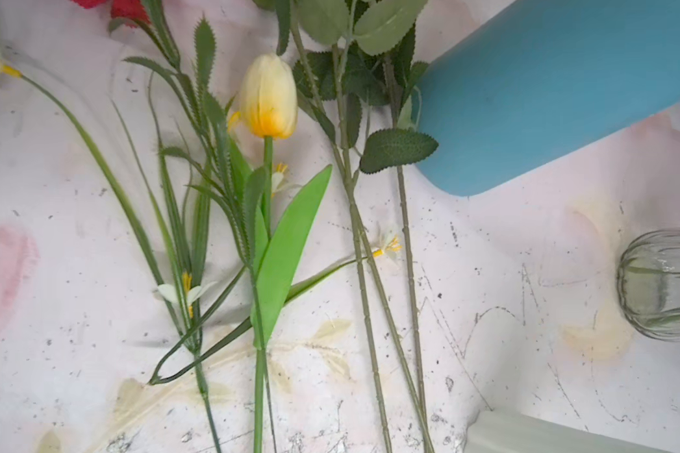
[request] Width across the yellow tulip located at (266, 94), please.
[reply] ~1.3 in
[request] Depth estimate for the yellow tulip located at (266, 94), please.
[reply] ~9.7 in
